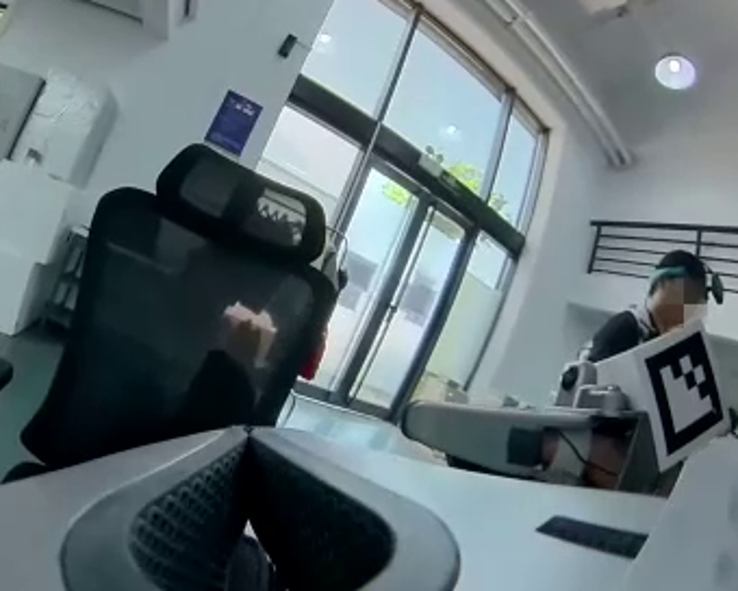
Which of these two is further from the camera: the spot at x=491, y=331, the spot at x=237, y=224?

spot at x=491, y=331

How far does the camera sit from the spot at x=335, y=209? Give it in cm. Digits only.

297

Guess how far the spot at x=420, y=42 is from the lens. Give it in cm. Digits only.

323

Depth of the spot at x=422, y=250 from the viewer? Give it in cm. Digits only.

356

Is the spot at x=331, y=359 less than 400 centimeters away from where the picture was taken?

Yes.

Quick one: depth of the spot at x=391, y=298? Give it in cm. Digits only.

341

